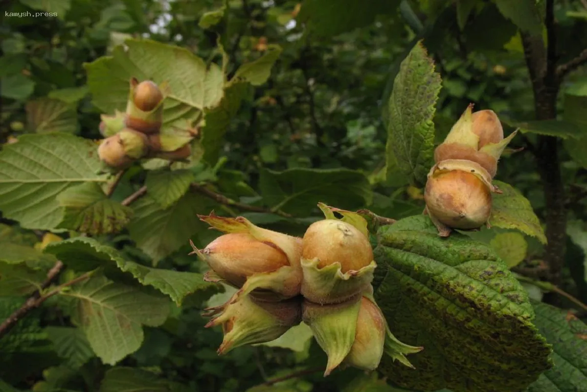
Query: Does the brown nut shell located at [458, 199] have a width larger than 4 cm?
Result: no
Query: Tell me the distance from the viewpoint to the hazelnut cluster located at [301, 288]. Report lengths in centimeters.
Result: 18.0 cm
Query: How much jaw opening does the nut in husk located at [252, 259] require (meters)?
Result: 0.019 m
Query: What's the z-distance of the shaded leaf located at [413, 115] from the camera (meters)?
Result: 0.209 m
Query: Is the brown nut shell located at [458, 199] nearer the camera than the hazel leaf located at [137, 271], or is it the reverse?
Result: the brown nut shell
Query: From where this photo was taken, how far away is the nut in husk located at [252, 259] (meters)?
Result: 0.177 m
